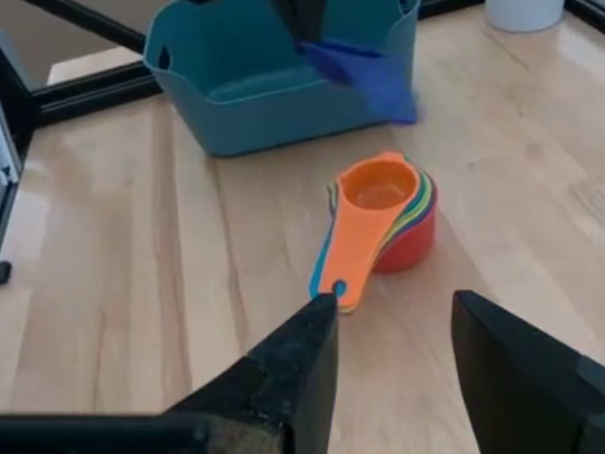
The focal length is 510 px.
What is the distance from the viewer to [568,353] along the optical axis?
0.234 feet

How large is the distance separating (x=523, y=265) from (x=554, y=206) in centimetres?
7.2

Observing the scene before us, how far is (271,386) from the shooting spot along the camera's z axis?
6.6cm

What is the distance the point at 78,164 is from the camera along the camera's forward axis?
2.000ft

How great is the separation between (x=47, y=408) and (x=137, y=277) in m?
0.124

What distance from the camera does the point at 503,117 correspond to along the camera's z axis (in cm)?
50.7

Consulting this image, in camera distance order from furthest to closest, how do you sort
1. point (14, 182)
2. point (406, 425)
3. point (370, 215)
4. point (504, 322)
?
point (14, 182)
point (370, 215)
point (406, 425)
point (504, 322)

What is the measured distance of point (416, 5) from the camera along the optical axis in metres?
0.473

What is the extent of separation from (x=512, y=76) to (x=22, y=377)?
0.558 metres

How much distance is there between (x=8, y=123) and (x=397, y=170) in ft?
1.730

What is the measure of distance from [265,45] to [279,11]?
0.287 metres

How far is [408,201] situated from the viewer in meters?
0.360

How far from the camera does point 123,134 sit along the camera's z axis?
636 millimetres

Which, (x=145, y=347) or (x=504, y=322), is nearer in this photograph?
(x=504, y=322)

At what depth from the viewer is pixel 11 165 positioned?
0.615 metres

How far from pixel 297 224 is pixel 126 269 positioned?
0.161 metres

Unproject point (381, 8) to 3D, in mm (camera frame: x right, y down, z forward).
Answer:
(89, -243, 555)

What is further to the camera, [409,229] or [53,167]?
[53,167]

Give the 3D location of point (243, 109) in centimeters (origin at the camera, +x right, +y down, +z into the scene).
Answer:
(-5.6, -11.4, 49.5)

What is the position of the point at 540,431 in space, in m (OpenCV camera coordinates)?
(0.032, 0.028, 0.065)

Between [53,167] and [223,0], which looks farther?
[53,167]

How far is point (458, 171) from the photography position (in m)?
0.467

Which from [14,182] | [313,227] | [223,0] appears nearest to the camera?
[313,227]
